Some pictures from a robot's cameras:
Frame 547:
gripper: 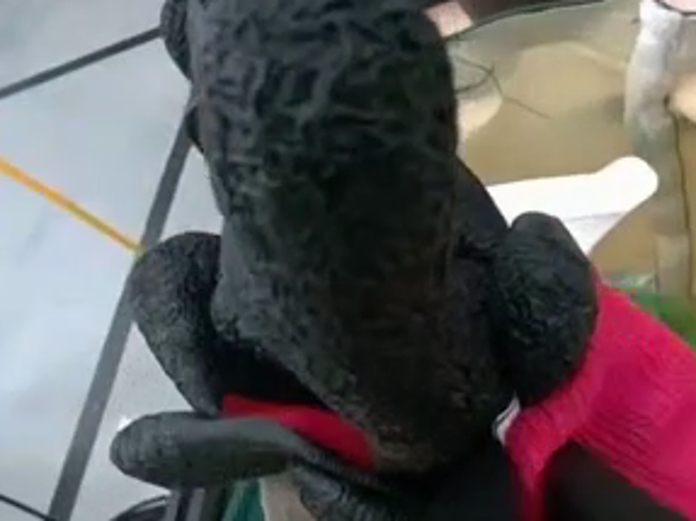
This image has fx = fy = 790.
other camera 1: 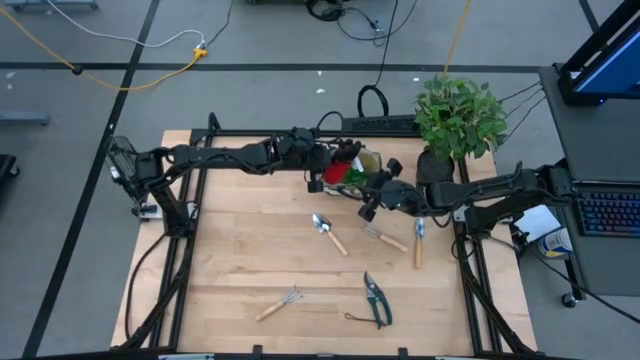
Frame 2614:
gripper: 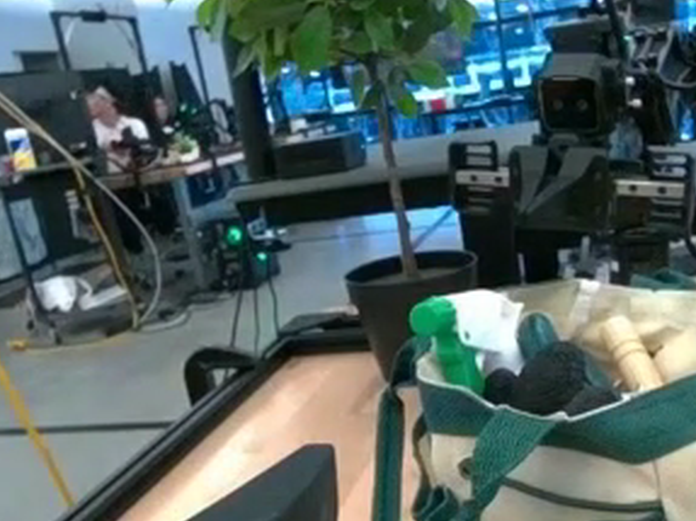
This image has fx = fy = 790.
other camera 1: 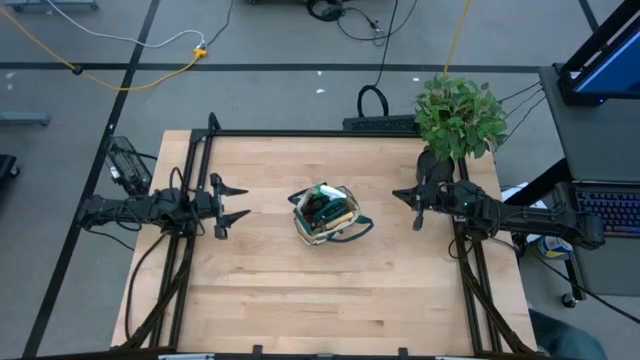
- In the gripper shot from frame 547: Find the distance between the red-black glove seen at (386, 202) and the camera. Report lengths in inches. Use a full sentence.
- Measured from the camera, the red-black glove seen at (386, 202) is 3.0 inches away.
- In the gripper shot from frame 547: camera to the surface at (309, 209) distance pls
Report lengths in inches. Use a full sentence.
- The distance between the lens and the surface at (309, 209) is 3.0 inches.
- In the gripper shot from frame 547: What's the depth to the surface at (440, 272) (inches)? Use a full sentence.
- From where the picture was taken, the surface at (440, 272) is about 3.3 inches away.
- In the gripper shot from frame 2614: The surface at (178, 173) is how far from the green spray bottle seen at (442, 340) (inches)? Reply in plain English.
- Straight-line distance, the green spray bottle seen at (442, 340) to the surface at (178, 173): 184.1 inches.
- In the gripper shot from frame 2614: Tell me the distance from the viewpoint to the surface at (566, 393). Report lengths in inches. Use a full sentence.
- Along the camera's viewing axis, the surface at (566, 393) is 11.0 inches out.
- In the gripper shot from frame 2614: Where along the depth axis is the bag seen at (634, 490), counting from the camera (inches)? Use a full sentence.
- The depth at the bag seen at (634, 490) is 9.0 inches.
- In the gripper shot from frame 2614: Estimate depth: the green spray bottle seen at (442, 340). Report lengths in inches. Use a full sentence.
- Along the camera's viewing axis, the green spray bottle seen at (442, 340) is 12.2 inches out.
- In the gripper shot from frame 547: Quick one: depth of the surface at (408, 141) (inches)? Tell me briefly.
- The depth of the surface at (408, 141) is 2.9 inches.
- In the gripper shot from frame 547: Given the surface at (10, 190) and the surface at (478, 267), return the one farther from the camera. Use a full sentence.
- Out of the surface at (10, 190) and the surface at (478, 267), the one further from the camera is the surface at (10, 190).
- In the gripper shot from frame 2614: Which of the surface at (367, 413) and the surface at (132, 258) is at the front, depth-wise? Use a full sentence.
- Of the surface at (367, 413) and the surface at (132, 258), the one in front from the camera's view is the surface at (367, 413).
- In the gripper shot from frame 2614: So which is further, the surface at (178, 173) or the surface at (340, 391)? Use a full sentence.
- Of the pair the surface at (178, 173) and the surface at (340, 391), the one farther out is the surface at (178, 173).
